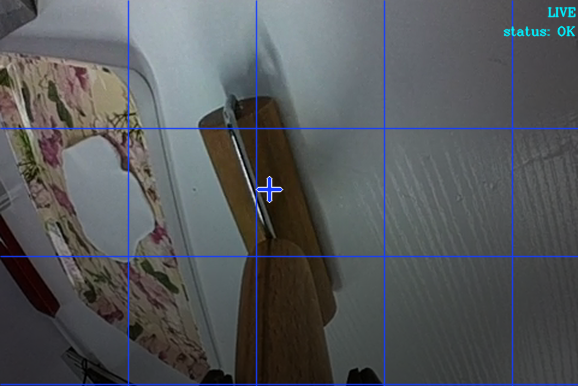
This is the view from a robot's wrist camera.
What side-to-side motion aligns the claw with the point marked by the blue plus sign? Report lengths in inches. left: 0.5 in
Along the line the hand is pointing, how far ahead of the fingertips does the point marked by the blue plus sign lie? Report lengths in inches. 2.9 in
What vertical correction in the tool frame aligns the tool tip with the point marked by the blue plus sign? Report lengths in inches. up: 0.6 in
